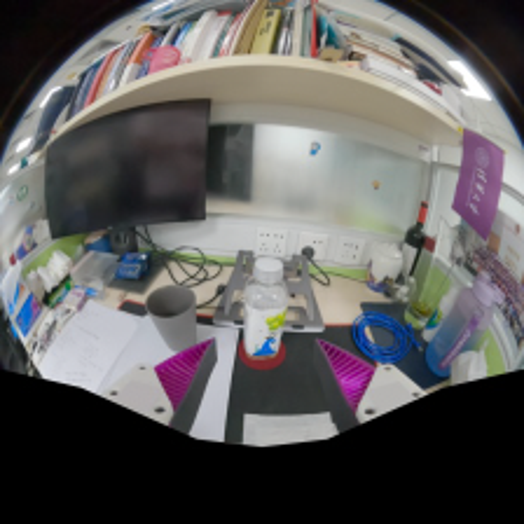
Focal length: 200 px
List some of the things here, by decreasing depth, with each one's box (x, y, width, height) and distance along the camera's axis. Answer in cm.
- dark wine bottle: [402, 201, 26, 75]; 46.7 cm
- black monitor: [44, 101, 167, 138]; 39.1 cm
- blue coiled cable: [353, 311, 68, 54]; 37.4 cm
- gray cup: [145, 285, 51, 68]; 34.1 cm
- red round coaster: [239, 339, 46, 31]; 32.5 cm
- white paper sheet: [98, 316, 141, 126]; 31.4 cm
- black desk mat: [360, 302, 84, 86]; 29.3 cm
- clear plastic bottle: [243, 257, 45, 101]; 26.9 cm
- white paper sheet: [243, 412, 94, 35]; 21.5 cm

